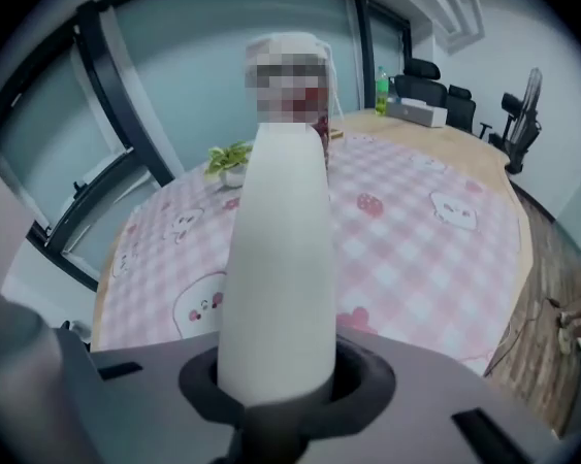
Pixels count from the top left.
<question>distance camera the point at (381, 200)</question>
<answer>18.6 cm</answer>
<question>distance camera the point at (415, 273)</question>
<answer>11.5 cm</answer>
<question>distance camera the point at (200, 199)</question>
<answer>28.7 cm</answer>
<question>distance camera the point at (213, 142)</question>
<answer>78.1 cm</answer>
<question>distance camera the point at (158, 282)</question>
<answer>16.4 cm</answer>
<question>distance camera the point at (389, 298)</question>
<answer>10.8 cm</answer>
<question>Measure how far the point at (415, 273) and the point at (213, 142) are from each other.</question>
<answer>102.3 cm</answer>
